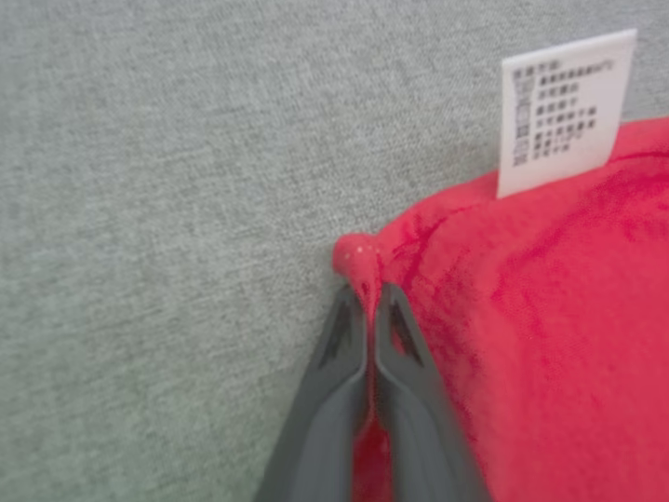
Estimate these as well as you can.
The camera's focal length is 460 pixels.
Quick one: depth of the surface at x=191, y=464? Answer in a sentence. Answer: Seen from the camera, the surface at x=191, y=464 lies at a depth of 87 mm.
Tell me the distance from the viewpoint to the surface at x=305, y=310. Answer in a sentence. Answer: Seen from the camera, the surface at x=305, y=310 lies at a depth of 98 mm.
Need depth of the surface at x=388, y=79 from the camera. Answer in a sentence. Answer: The surface at x=388, y=79 has a depth from the camera of 123 mm.
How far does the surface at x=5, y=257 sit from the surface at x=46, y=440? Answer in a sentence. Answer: The segment joining the surface at x=46, y=440 and the surface at x=5, y=257 has a length of 39 mm.
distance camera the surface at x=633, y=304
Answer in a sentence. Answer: The surface at x=633, y=304 has a depth from the camera of 100 mm.
